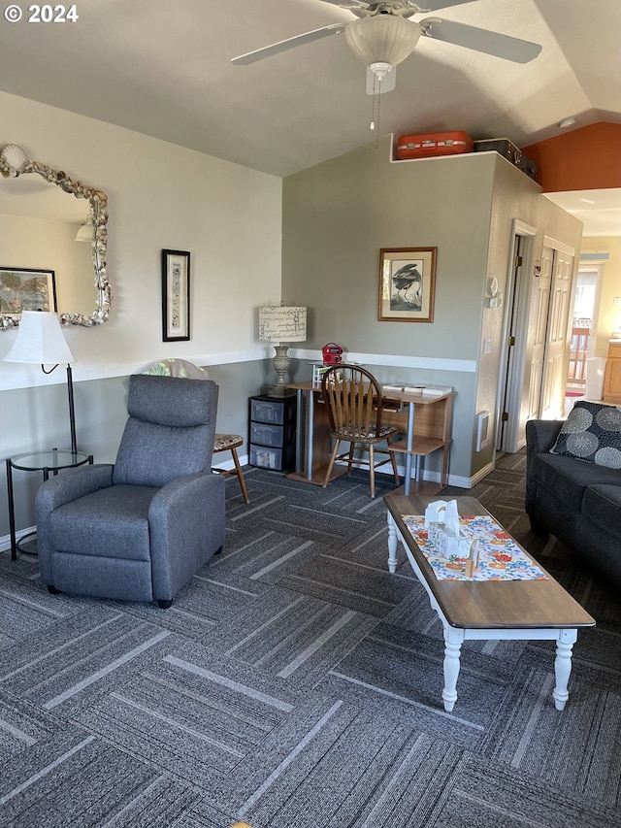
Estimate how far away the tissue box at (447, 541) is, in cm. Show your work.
Edge pixels: (428, 534), (470, 551)
Actual size ≈ 17.8 cm
Apparent size = sqrt((470 - 428)^2 + (551 - 534)^2) = 45 px
Focal length ≈ 600 px
Distance = focal length * actual size / apparent size = 600 * 17.8 / 45 = 237.3 cm
